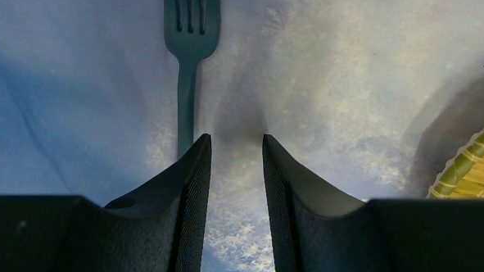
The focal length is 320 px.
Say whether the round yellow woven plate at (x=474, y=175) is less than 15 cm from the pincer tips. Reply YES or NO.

YES.

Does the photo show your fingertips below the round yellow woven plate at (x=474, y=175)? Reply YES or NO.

NO.

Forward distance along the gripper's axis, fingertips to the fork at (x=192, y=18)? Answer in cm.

2.8 cm.

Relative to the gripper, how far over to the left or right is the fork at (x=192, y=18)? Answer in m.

Left 0.017 m.

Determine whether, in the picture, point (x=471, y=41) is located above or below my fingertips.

Above.

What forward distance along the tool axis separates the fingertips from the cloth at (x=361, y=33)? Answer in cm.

1.9 cm.

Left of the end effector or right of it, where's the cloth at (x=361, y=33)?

Right.

